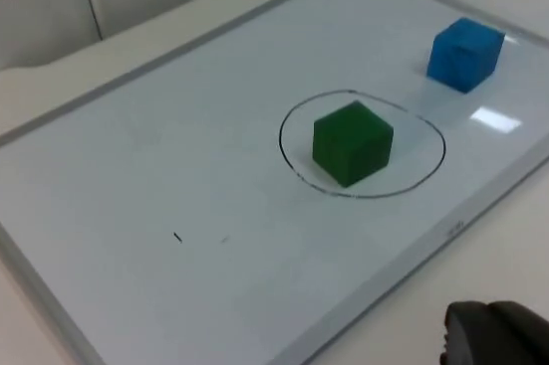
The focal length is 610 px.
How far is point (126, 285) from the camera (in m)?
0.491
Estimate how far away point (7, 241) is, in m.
0.535
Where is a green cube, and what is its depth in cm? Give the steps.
Position in the image: (352, 142)
Opposite edges: (316, 162), (388, 124)
Size in the image = √((388 - 316)² + (162 - 124)²) = 81 px
Real size ≈ 7.3 cm
Depth = focal length · real size / size in the image = 610 · 7.3 / 81 = 55.0 cm
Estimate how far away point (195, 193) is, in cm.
55.7
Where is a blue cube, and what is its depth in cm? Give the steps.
Position in the image: (463, 53)
Opposite edges: (451, 87), (477, 22)
Size in the image = √((477 - 451)² + (87 - 22)²) = 70 px
Real size ≈ 6.8 cm
Depth = focal length · real size / size in the image = 610 · 6.8 / 70 = 59.3 cm
